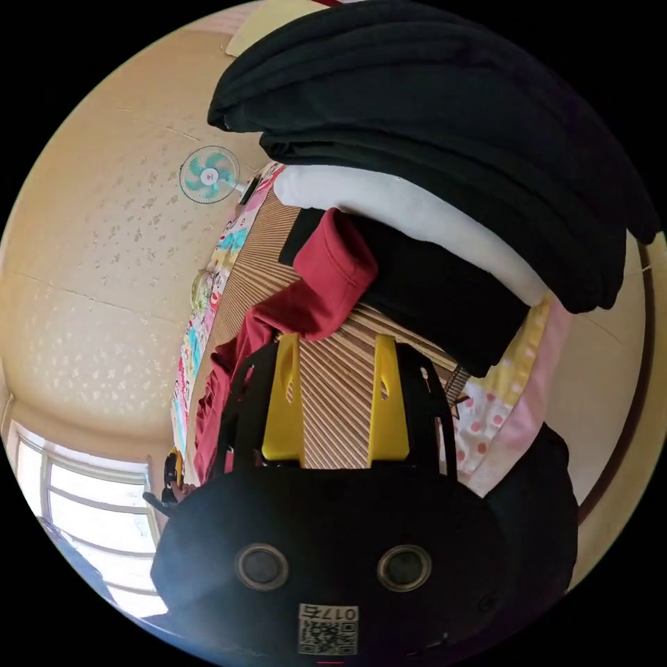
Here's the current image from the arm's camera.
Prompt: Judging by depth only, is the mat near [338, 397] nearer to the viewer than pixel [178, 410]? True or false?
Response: true

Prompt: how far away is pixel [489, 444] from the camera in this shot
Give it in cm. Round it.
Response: about 15 cm

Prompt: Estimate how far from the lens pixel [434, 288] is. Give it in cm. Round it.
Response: about 17 cm

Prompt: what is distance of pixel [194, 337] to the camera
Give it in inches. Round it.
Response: about 46 in

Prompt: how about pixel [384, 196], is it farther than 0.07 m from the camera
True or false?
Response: true

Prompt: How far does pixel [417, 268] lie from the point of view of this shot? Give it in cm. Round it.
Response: about 19 cm

